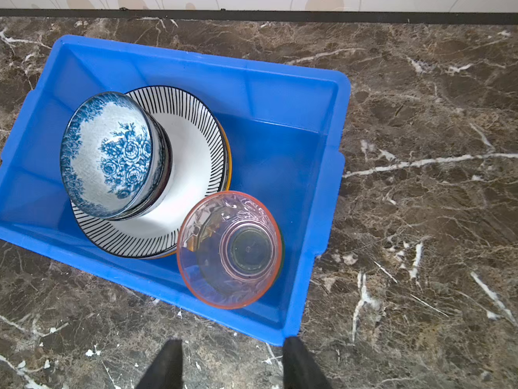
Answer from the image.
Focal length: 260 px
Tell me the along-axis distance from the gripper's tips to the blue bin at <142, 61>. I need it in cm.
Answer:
~29.1 cm.
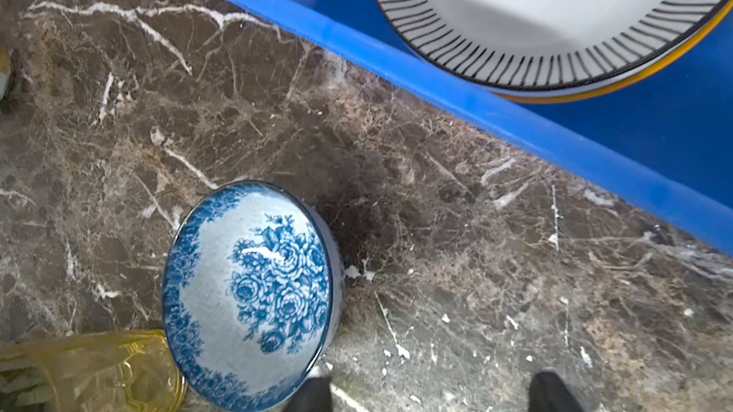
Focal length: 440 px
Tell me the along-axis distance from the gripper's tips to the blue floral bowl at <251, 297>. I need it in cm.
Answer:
~15.5 cm.
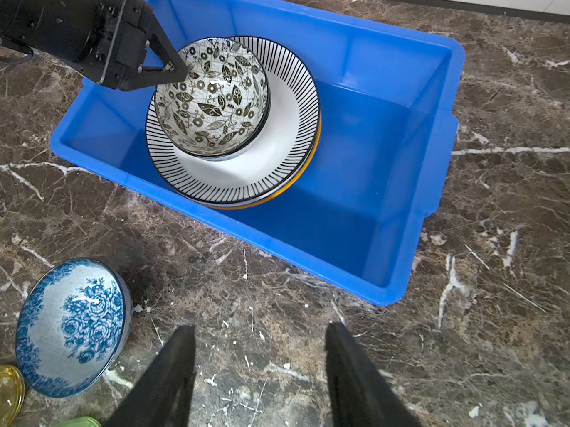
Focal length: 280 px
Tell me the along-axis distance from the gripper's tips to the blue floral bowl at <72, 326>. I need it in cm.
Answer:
~15.3 cm.
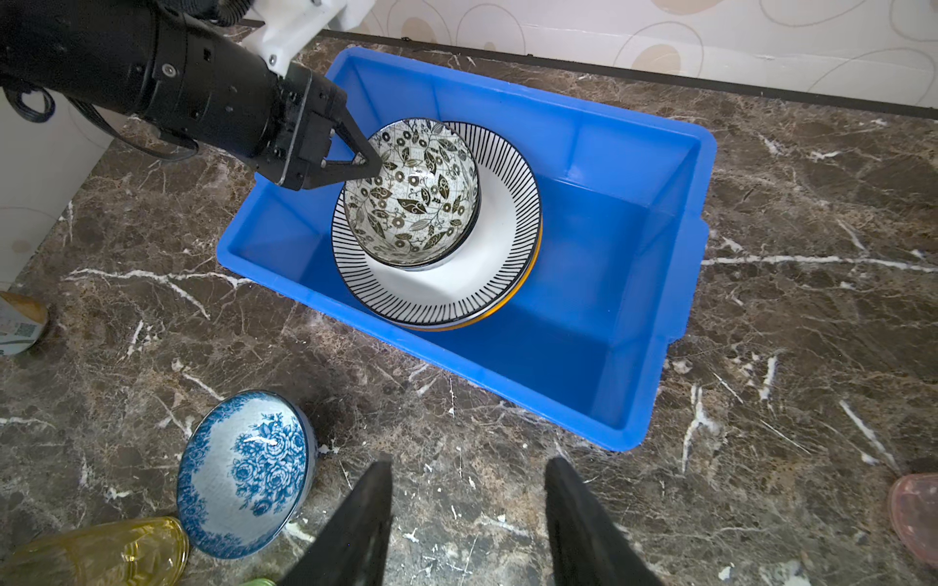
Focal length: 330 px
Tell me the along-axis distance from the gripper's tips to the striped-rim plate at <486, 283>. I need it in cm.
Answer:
~21.1 cm.
